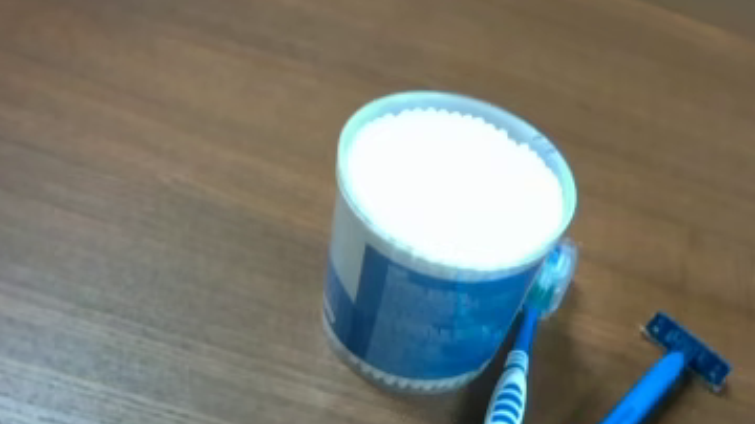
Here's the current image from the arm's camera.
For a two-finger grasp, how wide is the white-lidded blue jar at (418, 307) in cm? 7.0 cm
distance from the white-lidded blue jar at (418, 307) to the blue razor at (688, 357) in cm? 13.8 cm
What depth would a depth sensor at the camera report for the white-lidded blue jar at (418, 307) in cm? 22.3 cm
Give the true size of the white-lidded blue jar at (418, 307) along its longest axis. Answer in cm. 11.1 cm
